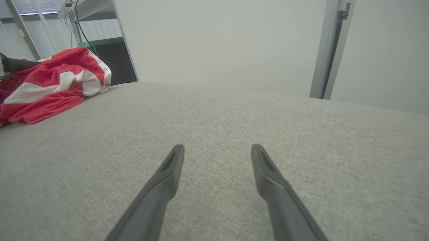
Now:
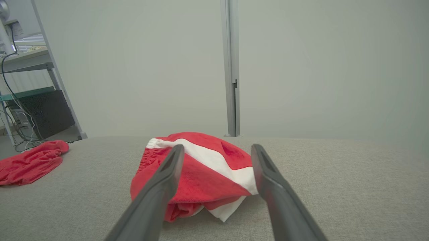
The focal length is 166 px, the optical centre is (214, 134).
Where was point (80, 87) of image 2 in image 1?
[135, 28]
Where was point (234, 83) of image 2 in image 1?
[343, 11]
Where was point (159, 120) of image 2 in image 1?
[215, 71]
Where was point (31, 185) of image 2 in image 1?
[29, 127]
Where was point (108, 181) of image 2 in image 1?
[98, 142]
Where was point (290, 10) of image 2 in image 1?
out of view
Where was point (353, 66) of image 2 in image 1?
out of view
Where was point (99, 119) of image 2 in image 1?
[152, 67]
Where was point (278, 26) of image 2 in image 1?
out of view
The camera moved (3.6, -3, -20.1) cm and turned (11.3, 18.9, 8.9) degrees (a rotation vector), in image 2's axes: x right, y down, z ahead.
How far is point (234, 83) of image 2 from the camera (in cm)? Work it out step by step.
Same point in image 1: (343, 11)
Lens distortion: too large to triangulate
Estimated depth ~ 72.8 cm
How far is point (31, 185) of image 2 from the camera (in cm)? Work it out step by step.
Same point in image 1: (29, 127)
Lens distortion: too large to triangulate
Estimated depth ~ 33.8 cm
